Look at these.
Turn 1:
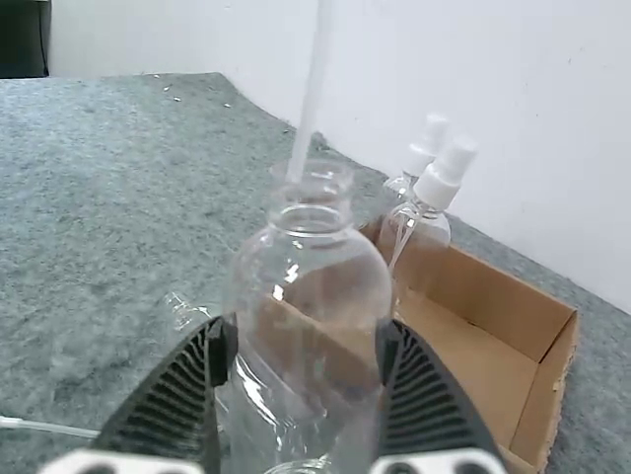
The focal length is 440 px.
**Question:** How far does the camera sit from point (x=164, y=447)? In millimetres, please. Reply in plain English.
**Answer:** The z-distance from the camera to point (x=164, y=447) is 83 millimetres.

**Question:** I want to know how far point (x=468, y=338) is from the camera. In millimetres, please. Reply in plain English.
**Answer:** Measured from the camera, point (x=468, y=338) is 376 millimetres away.

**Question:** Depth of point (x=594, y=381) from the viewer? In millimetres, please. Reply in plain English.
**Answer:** The z-distance from the camera to point (x=594, y=381) is 397 millimetres.

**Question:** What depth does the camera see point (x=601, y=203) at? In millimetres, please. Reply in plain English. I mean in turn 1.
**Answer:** The estimated depth of point (x=601, y=203) from the camera is 489 millimetres.

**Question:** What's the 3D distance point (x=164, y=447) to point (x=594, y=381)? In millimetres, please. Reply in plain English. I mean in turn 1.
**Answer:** In the real scene, point (x=164, y=447) and point (x=594, y=381) are separated by 423 millimetres, point to point.

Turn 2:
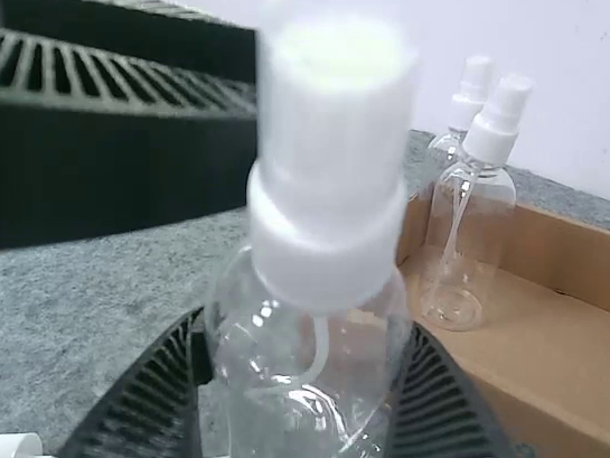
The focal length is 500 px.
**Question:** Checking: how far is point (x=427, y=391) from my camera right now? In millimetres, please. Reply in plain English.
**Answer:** Point (x=427, y=391) sits 98 millimetres from the camera.

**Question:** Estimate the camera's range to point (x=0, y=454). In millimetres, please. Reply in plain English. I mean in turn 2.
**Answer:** The z-distance from the camera to point (x=0, y=454) is 241 millimetres.

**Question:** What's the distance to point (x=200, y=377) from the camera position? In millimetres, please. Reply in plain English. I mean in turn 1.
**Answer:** From the look of it, point (x=200, y=377) is 103 millimetres from the camera.

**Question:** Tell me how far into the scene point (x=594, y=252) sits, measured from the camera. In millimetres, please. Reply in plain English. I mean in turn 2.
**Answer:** The distance from the camera to point (x=594, y=252) is 357 millimetres.

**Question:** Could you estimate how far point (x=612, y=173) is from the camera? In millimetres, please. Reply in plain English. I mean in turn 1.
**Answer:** Along the camera's viewing axis, point (x=612, y=173) is 473 millimetres out.

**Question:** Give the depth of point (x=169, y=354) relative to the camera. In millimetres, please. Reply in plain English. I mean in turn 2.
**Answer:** From where the picture was taken, point (x=169, y=354) is about 108 millimetres away.

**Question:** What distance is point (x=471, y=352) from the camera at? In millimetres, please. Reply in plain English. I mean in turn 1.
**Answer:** The camera is separated from point (x=471, y=352) by 364 millimetres.

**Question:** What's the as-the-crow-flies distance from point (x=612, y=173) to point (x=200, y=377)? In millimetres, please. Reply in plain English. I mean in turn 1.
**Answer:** Point (x=200, y=377) lies at a distance from point (x=612, y=173) of about 508 millimetres.

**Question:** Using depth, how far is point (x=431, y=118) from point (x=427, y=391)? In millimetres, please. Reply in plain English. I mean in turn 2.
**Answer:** The real-world distance between point (x=431, y=118) and point (x=427, y=391) is approximately 575 millimetres.

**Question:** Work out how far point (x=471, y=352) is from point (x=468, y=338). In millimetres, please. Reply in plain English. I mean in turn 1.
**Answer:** Straight-line distance, point (x=471, y=352) to point (x=468, y=338): 15 millimetres.

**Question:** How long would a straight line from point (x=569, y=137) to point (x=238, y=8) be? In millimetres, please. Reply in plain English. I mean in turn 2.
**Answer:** Point (x=569, y=137) and point (x=238, y=8) are 530 millimetres apart.

